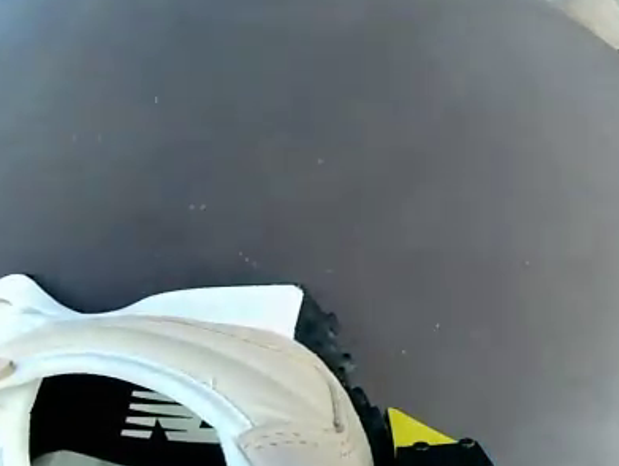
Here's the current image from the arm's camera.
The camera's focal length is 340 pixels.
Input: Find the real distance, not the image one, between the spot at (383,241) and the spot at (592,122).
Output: Roughly 0.273 metres
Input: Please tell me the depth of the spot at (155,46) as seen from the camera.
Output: Roughly 0.174 metres
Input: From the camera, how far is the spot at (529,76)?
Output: Roughly 0.222 metres
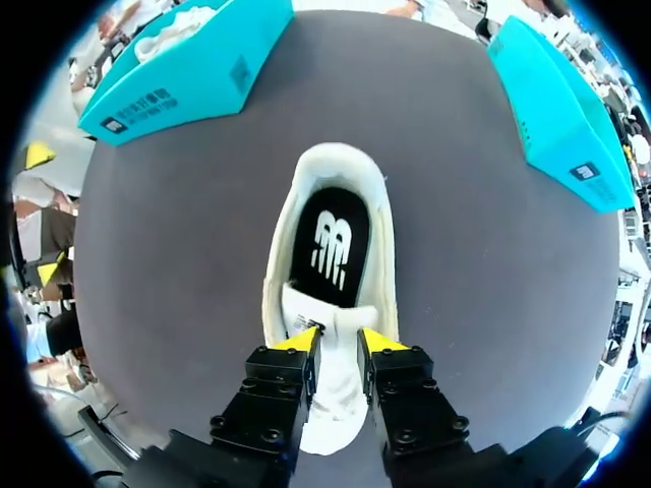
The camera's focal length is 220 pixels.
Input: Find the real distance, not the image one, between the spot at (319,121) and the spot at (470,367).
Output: Roughly 0.352 metres
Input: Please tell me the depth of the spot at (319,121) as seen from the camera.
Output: Roughly 0.214 metres
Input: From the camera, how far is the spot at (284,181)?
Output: Roughly 0.213 metres
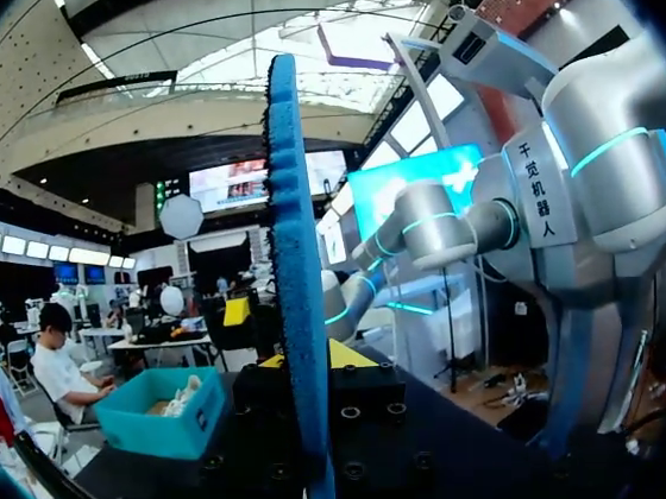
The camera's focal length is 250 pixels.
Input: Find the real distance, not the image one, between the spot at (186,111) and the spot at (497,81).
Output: Roughly 6.026 metres
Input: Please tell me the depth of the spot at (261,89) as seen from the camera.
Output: Roughly 4.557 metres
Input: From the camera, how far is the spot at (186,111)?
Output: Roughly 4.322 metres
